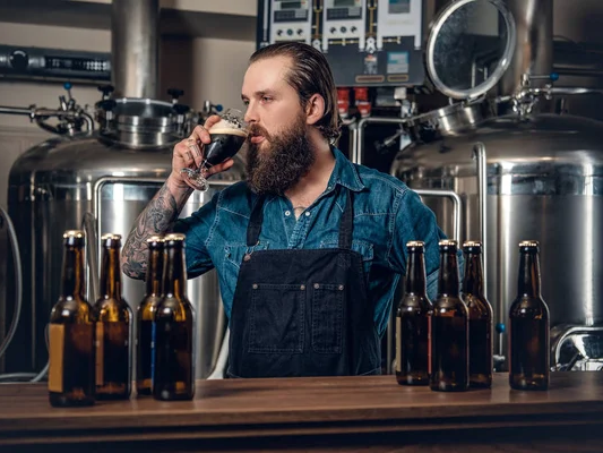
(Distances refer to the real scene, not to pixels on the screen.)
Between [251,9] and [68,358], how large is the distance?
409 cm

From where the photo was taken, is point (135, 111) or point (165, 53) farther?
point (165, 53)

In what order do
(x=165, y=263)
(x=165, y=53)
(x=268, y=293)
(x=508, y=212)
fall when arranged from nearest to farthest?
(x=165, y=263) < (x=268, y=293) < (x=508, y=212) < (x=165, y=53)

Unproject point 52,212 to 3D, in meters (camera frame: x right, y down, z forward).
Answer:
(-1.12, -0.06, 4.09)

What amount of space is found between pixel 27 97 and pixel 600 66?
3.40m

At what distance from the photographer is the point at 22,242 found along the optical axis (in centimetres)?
433

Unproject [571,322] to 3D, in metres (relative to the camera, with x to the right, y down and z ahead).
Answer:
(1.09, 0.39, 3.69)

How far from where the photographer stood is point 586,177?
3680mm

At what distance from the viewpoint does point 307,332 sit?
2049mm

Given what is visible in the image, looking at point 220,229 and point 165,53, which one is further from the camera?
point 165,53

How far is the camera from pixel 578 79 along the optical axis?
5804mm

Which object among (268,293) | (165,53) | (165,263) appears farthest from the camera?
(165,53)

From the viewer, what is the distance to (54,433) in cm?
119

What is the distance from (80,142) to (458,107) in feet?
5.59

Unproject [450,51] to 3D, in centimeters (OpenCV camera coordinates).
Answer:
(69, -81, 420)

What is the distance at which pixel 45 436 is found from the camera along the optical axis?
1.20m

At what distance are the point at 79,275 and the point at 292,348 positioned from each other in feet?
2.52

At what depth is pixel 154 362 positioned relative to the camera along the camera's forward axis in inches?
54.0

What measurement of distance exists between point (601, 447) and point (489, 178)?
7.87 feet

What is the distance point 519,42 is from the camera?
4484mm

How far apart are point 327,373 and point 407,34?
302 centimetres

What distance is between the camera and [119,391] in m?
1.36

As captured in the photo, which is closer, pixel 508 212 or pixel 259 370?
pixel 259 370
